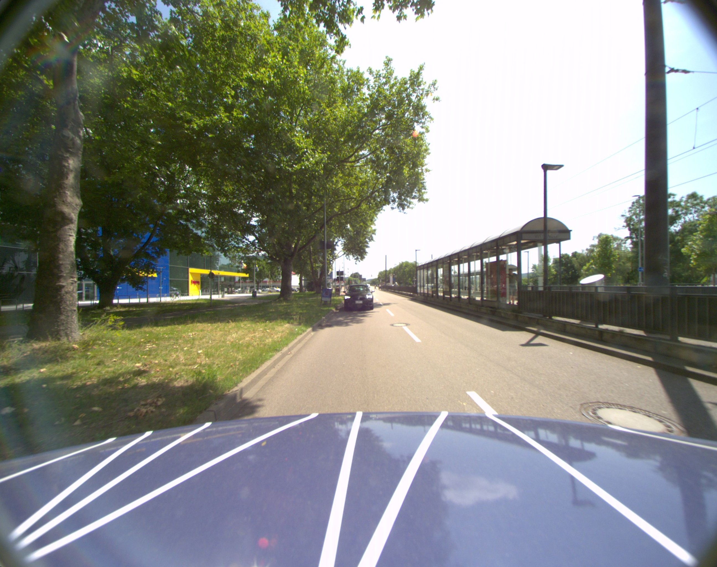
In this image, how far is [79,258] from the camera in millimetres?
21615

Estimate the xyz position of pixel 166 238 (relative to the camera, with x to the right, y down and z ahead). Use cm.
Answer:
(-1919, -470, 2492)

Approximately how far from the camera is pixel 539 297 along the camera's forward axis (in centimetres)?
763

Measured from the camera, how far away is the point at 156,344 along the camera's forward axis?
6.25 meters

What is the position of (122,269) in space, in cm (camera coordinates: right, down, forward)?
(-1937, -137, 2055)

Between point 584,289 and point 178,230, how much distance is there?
3193 cm

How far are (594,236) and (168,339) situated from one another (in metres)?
92.7

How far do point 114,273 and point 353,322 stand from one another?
21771mm

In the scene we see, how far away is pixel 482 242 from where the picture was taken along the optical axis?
456 inches

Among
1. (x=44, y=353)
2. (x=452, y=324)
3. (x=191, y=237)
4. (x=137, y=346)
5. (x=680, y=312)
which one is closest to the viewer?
(x=680, y=312)

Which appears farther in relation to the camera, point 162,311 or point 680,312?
point 162,311

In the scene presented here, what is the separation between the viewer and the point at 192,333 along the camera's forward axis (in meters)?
7.96

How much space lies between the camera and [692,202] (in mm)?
37524

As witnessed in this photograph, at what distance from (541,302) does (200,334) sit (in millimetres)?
10454

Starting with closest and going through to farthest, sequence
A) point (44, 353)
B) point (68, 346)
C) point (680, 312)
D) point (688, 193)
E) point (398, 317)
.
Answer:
point (680, 312)
point (44, 353)
point (68, 346)
point (398, 317)
point (688, 193)

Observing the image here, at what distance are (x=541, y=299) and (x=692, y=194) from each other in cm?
5729

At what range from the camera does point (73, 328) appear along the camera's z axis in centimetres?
544

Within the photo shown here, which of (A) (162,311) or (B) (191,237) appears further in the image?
(B) (191,237)

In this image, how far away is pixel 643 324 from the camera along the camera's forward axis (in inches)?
189

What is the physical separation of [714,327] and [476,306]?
830 centimetres

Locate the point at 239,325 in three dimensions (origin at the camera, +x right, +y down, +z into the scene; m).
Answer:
(-4.45, 1.44, 9.31)

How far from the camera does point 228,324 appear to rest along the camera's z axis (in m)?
9.76

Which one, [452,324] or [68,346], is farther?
[452,324]
